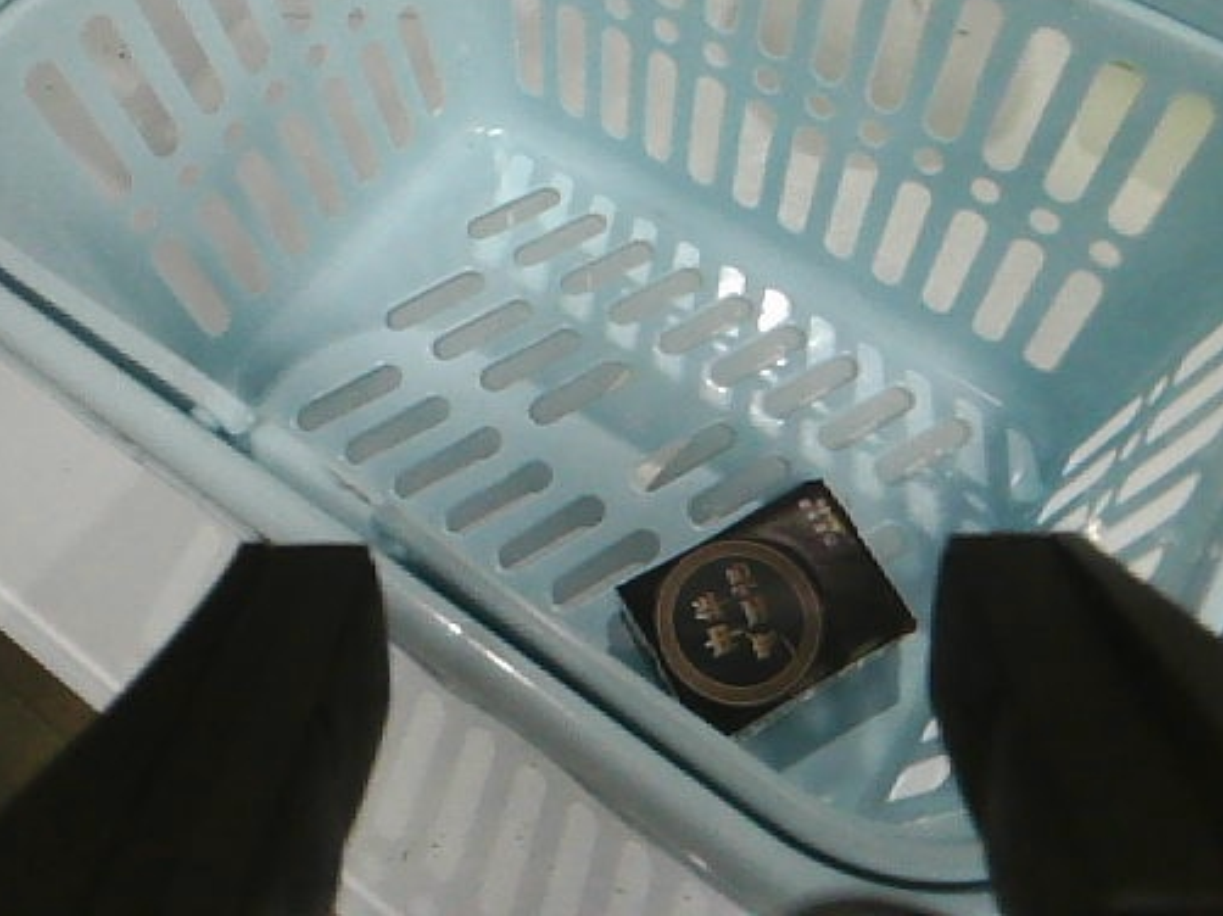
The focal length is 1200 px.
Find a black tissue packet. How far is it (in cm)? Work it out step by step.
Location: (768, 610)
Edges: (661, 670), (865, 550)
Span in the image = sqrt((865 - 661)^2 + (670 - 550)^2) = 237 px
True span ≈ 7.2 cm
Depth = focal length * true span / span in the image = 1200 * 7.2 / 237 = 36.5 cm
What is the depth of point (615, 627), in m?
0.379
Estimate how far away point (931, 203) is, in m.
0.374
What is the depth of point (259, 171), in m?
0.386
